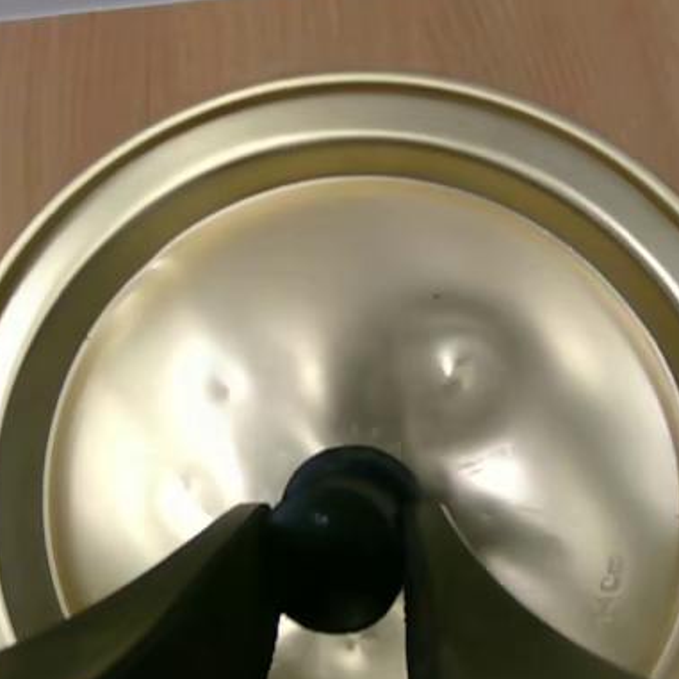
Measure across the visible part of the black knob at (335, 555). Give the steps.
Actual size ≈ 3.4 cm
Endpoints: (323, 631), (353, 446)
Apparent size = √((353 − 323)² + (631 − 446)²) = 187 px
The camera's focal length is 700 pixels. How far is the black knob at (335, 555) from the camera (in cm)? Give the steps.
Distance = focal length × actual size ÷ apparent size = 700 × 3.4 ÷ 187 = 12.7 cm
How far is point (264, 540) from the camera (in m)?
0.116
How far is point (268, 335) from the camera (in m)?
0.155
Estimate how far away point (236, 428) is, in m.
0.153
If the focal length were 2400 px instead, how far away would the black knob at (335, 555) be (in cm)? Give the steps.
Distance = focal length × actual size ÷ apparent size = 2400 × 3.4 ÷ 187 = 43.6 cm
